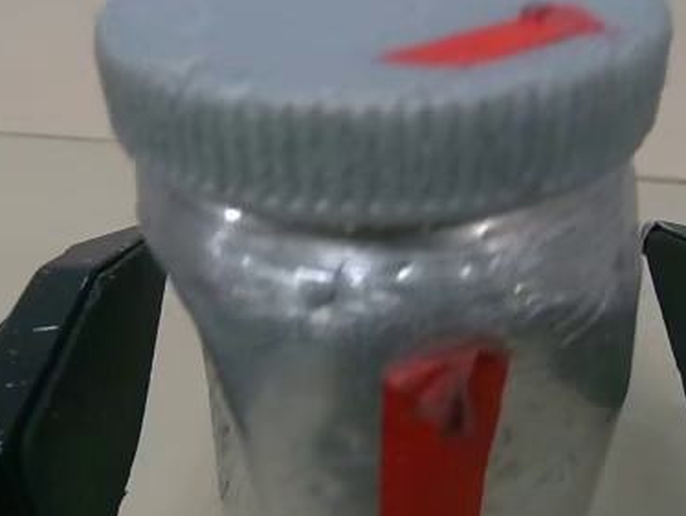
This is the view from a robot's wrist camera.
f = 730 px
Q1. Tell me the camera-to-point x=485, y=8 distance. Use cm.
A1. 6.4 centimeters.

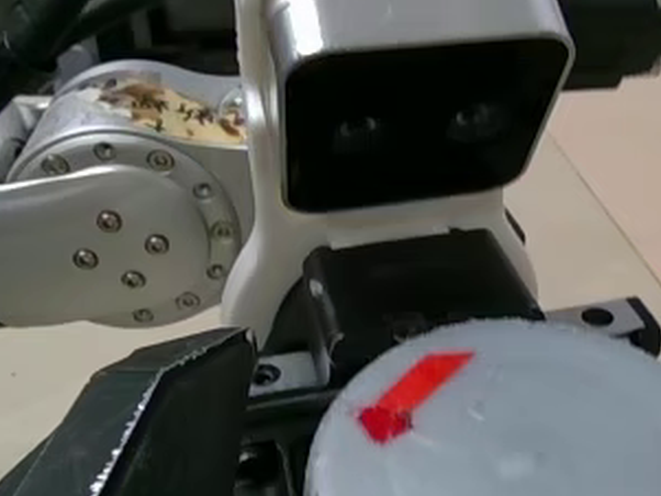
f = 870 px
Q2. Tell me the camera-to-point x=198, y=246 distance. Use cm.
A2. 20.7 centimeters.

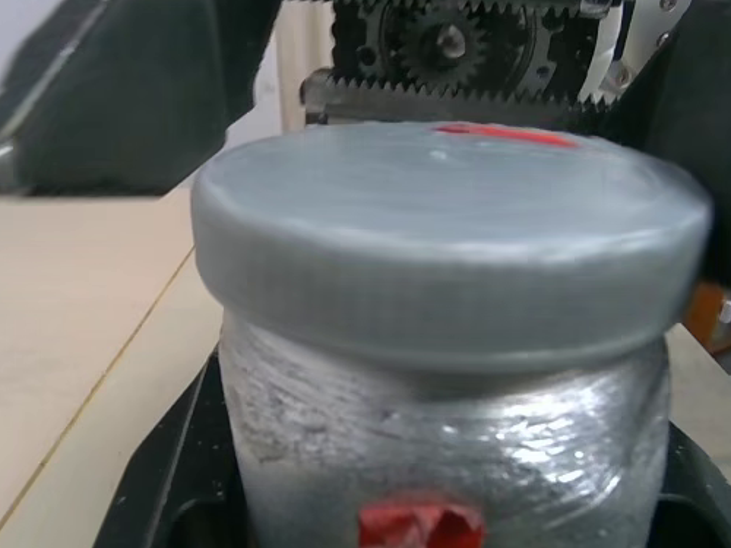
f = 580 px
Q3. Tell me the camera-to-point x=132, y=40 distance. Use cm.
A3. 6.5 centimeters.

